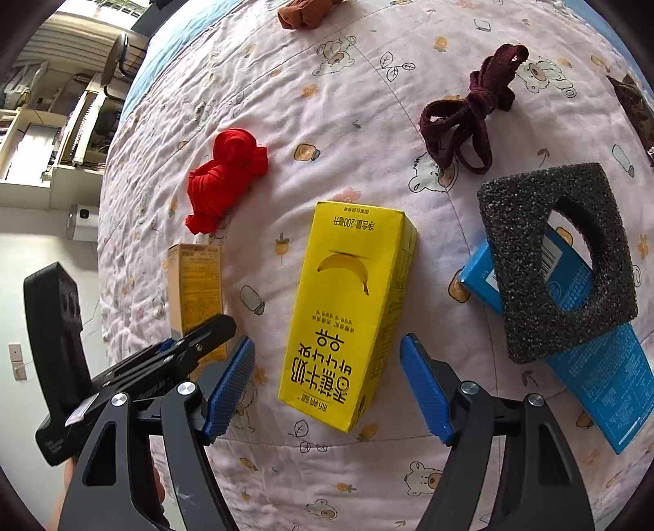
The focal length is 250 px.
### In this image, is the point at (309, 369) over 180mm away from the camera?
Nope.

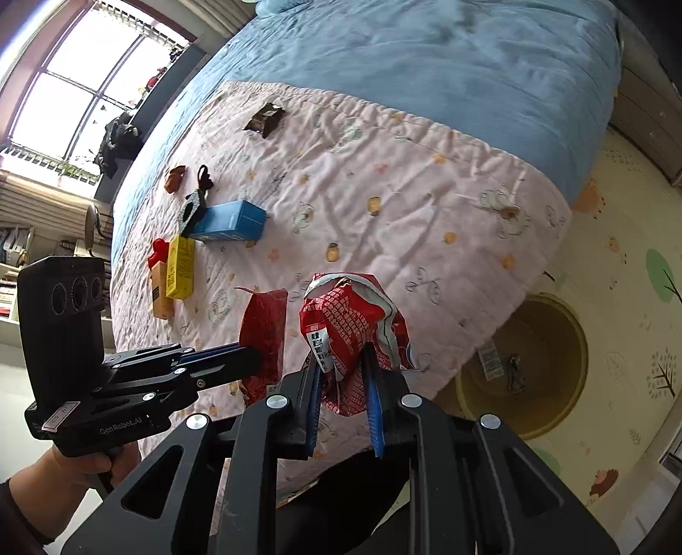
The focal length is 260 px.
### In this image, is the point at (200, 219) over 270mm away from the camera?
Yep.

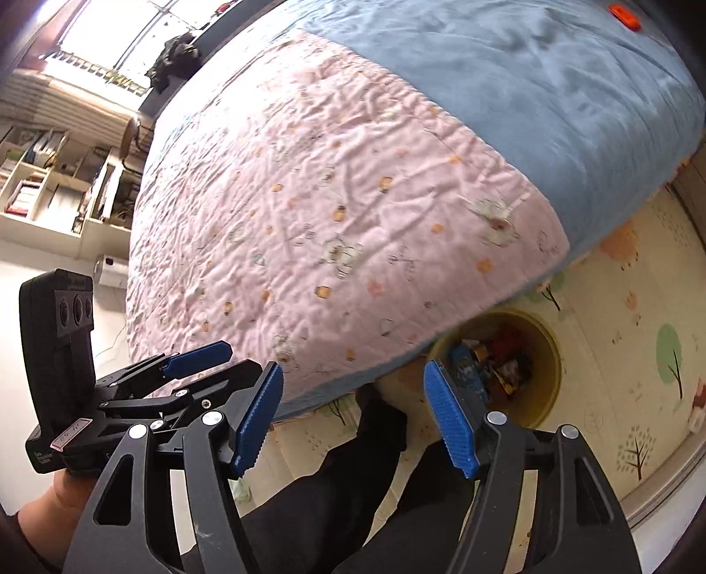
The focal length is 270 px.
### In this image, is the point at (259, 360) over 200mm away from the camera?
Yep.

